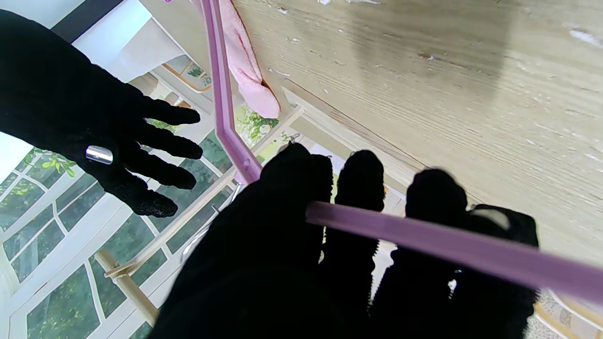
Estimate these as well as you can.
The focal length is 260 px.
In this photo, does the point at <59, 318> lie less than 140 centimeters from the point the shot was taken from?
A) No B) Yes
B
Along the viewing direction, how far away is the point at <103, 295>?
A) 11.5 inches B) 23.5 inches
B
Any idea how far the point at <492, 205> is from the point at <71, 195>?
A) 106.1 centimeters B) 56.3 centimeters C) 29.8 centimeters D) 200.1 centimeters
A
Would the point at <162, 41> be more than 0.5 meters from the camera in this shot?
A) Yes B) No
A
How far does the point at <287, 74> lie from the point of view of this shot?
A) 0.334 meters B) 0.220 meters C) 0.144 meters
A
